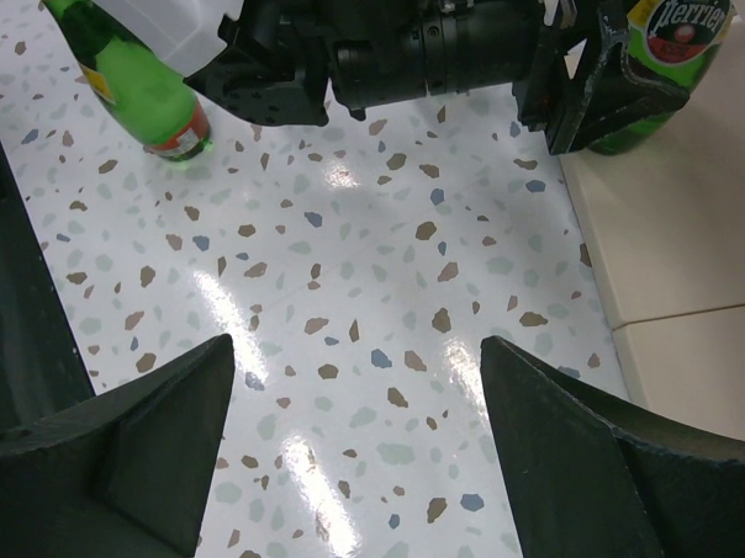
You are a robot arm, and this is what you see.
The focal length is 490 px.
(1) Quick sanity check: is the green bottle at (x=146, y=96) closer than 0.2m to the end effector tips?
Solution: No.
(2) Compute the lateral displacement of the yellow label at (x=96, y=79) from the center of the fingertips. Measure in m.
Solution: Left: 0.195m.
(3) How far back from the lens is the yellow label at (x=96, y=79) in m?
Solution: ~0.356m.
